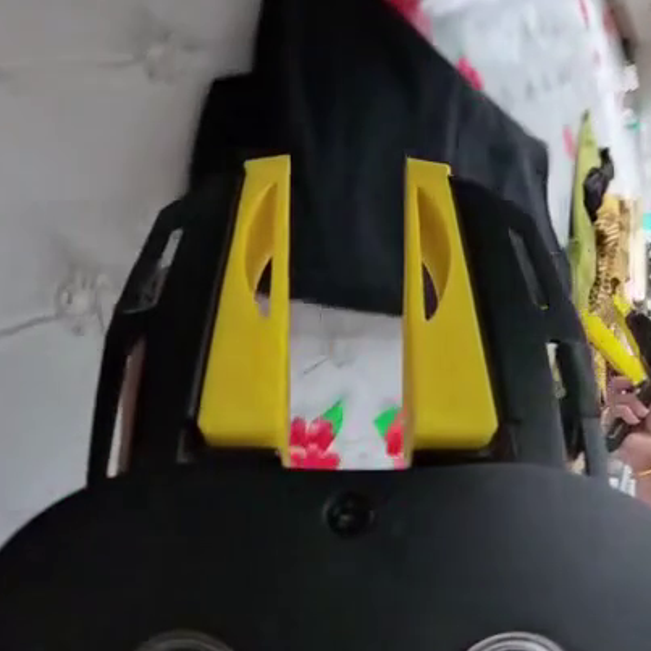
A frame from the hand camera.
far object the spot at pixel x=535, y=430 vs the spot at pixel x=606, y=36 = the spot at pixel x=606, y=36
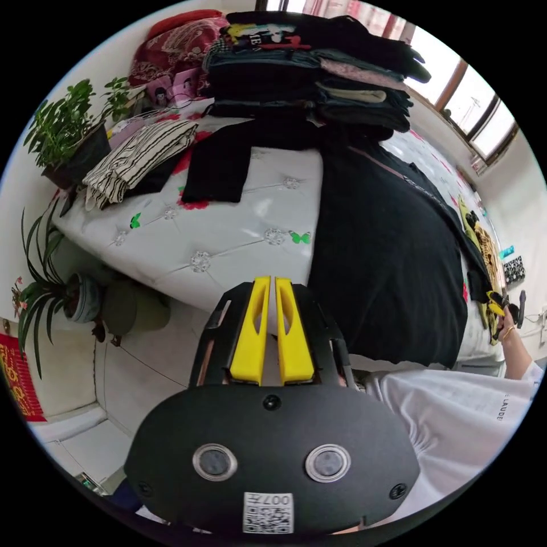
far object the spot at pixel x=323, y=164 vs the spot at pixel x=287, y=339 = the spot at pixel x=323, y=164
